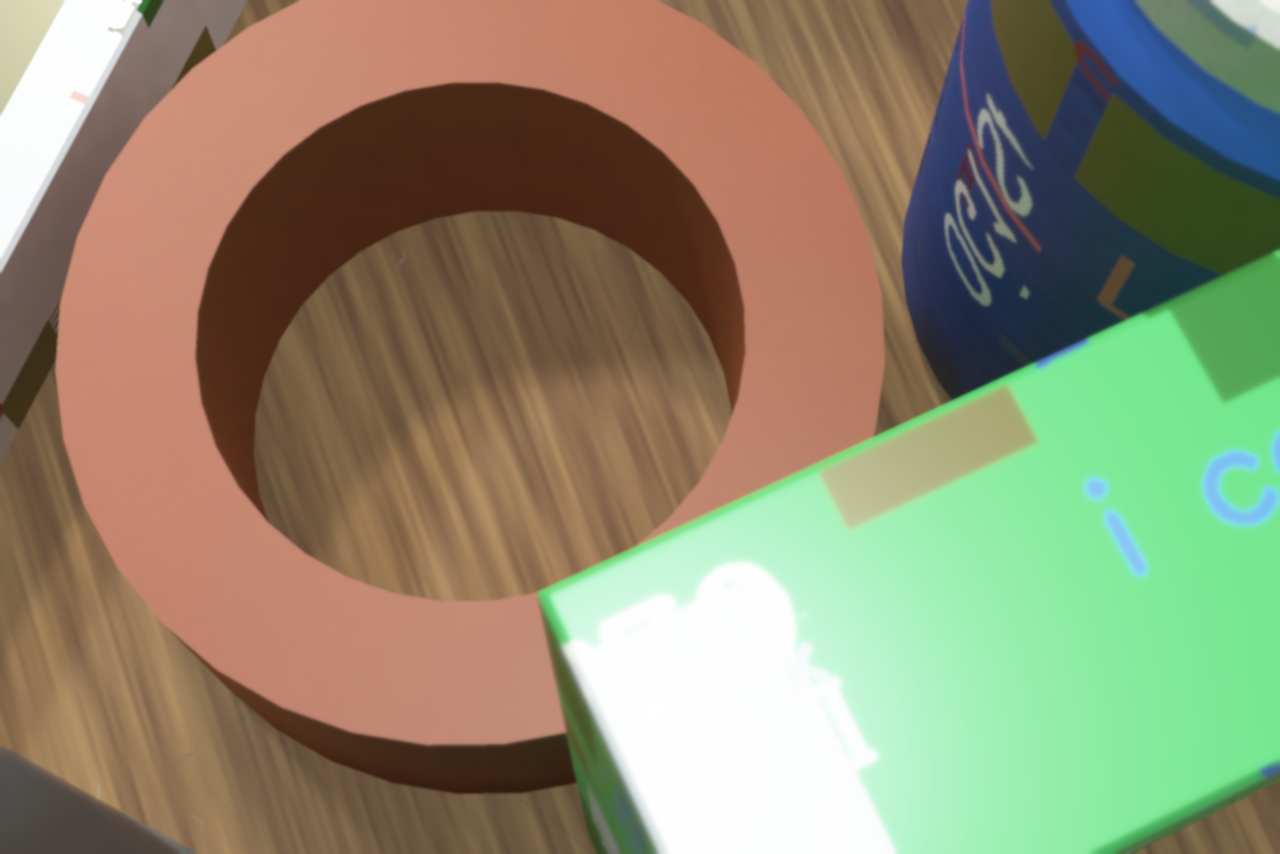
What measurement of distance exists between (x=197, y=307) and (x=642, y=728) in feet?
0.508

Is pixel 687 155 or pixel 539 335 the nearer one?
pixel 687 155

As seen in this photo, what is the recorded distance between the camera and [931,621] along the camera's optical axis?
0.175 m

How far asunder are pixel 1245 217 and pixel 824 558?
0.289ft

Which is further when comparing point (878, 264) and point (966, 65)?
point (878, 264)

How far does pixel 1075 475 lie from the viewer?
0.178m

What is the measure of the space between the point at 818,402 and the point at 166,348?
3.54 inches

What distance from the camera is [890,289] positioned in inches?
14.19

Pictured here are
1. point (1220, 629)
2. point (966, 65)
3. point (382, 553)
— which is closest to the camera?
point (1220, 629)

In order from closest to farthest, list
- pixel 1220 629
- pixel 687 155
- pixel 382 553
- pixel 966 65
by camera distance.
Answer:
pixel 1220 629 → pixel 966 65 → pixel 687 155 → pixel 382 553

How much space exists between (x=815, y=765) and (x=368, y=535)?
7.33 inches

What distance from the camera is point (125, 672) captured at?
1.123ft

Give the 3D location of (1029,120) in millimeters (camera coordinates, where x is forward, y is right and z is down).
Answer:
(261, 46, -36)

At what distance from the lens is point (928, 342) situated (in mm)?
345

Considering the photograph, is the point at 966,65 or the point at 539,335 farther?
the point at 539,335

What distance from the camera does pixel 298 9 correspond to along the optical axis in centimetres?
32.2

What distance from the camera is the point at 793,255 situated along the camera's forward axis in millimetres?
311

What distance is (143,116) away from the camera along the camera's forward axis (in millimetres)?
352

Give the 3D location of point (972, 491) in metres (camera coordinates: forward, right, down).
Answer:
(0.178, 0.027, 0.005)

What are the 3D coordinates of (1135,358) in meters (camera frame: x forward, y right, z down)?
(0.181, 0.040, -0.006)

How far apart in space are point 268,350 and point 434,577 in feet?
0.148

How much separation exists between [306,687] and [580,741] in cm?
8.4

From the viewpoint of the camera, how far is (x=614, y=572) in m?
0.176
